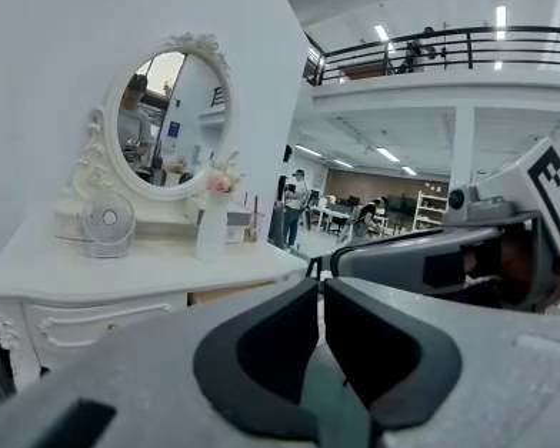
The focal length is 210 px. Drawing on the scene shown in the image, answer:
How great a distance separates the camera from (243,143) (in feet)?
3.30

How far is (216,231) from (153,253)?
0.713 ft

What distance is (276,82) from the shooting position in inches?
40.87

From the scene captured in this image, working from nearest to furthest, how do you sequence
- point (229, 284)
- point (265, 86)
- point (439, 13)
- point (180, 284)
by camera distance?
point (180, 284) < point (229, 284) < point (265, 86) < point (439, 13)

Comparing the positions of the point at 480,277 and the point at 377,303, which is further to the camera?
the point at 480,277

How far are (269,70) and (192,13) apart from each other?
49.3 cm

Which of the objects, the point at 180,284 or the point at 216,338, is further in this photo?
the point at 180,284

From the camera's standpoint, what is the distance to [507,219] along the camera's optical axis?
0.09m

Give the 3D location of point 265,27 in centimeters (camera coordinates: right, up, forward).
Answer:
(-12.7, 102.4, 85.5)

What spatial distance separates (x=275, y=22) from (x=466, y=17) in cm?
423.4

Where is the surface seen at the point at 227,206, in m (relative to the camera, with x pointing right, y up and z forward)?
(-0.178, 0.057, 0.739)

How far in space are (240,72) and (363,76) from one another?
3096mm

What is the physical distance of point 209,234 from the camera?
729 mm

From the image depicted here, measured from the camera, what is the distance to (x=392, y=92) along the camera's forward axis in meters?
2.38

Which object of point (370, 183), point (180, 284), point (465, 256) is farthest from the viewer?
point (370, 183)

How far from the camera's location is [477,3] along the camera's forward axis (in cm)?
141.4

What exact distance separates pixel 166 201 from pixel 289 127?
808 mm

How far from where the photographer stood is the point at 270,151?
1.16 metres

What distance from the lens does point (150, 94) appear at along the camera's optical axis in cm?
70.1

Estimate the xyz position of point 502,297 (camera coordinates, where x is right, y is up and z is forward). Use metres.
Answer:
(0.137, -0.058, 0.096)

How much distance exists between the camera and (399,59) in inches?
96.48

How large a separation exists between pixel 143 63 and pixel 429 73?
3.13 metres

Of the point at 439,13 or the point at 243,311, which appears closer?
the point at 243,311
